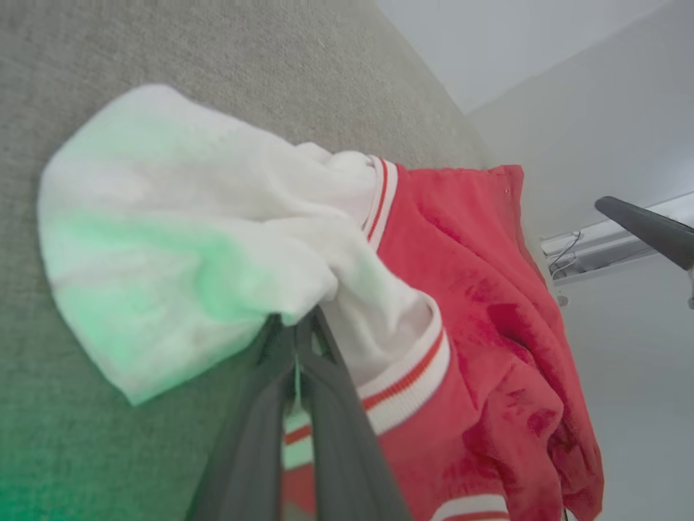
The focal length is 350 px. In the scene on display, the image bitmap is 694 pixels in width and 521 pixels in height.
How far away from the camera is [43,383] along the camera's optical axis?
6.1 cm

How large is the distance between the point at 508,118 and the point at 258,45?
743 mm

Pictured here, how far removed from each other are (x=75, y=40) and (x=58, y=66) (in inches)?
0.43

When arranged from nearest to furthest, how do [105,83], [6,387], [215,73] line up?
[6,387]
[105,83]
[215,73]

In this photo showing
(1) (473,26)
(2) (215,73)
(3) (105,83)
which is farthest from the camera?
(1) (473,26)

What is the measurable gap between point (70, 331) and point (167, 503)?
46mm

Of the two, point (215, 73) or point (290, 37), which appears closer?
point (215, 73)

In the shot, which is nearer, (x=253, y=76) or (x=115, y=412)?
(x=115, y=412)

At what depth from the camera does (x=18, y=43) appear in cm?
7.2

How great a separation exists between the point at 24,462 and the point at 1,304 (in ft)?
0.102

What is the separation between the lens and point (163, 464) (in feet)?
0.249

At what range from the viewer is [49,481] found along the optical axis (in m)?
0.059

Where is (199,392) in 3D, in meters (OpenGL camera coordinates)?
(-0.038, -0.034, -0.084)

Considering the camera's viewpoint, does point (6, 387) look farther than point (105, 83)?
No

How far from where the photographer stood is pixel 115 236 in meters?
0.072

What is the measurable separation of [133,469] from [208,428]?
0.064 ft

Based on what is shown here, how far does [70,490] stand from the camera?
0.062 m

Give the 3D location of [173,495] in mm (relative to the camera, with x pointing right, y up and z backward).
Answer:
(-41, -57, -76)

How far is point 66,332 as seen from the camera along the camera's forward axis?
6.6 centimetres

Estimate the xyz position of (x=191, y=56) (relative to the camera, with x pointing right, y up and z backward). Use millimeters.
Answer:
(-52, 68, -113)

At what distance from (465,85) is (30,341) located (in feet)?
2.433

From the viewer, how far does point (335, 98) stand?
19.1cm

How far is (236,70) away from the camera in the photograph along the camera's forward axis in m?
0.133
